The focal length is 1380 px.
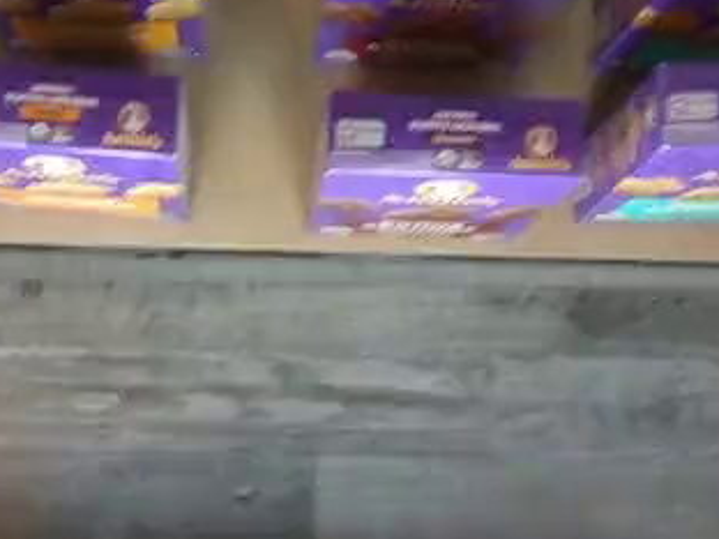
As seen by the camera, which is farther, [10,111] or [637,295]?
[637,295]

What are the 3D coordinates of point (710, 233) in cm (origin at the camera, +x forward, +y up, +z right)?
(97.1, 2.4, 23.6)

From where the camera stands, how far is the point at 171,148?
74.9 centimetres

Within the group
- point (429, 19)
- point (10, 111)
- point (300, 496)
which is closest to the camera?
point (10, 111)

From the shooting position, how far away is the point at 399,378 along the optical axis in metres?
1.011

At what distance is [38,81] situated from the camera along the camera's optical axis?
743 mm

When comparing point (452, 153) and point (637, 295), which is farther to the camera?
point (637, 295)

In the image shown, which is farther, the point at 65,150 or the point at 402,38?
the point at 402,38

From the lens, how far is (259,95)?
3.132 ft

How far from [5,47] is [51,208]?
0.381 ft

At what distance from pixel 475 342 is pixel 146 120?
0.364 meters

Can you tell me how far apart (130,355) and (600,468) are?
34.7 centimetres

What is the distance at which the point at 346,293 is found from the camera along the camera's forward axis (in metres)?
1.016

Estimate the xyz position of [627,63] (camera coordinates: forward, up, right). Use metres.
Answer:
(0.946, 0.136, 0.176)

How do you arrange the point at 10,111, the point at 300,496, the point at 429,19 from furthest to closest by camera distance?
the point at 300,496 → the point at 429,19 → the point at 10,111

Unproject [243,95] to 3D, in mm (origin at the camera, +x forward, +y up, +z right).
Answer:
(954, 120, -80)

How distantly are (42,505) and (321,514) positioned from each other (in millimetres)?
200

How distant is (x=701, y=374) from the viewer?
102.8cm

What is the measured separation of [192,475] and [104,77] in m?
0.352

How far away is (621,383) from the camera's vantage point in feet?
3.356

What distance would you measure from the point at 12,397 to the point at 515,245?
374 mm

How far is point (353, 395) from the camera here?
3.301ft

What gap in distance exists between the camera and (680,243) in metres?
0.973
